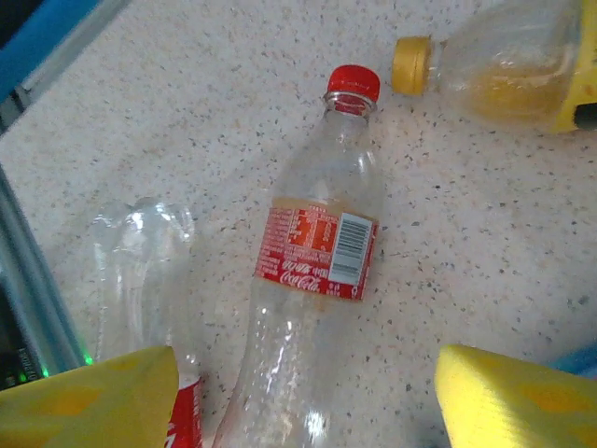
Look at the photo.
(1) If you spun the picture half a turn, which of the red cap at (357,79) or the red-capped bottle at (313,260) would sit lower in the frame?
Solution: the red cap
(2) Sorting the red-capped bottle at (313,260) and the red cap at (357,79) by pixel row counted from the top, smallest first, which ends up first in the list: the red-capped bottle at (313,260) or the red cap at (357,79)?
Solution: the red cap
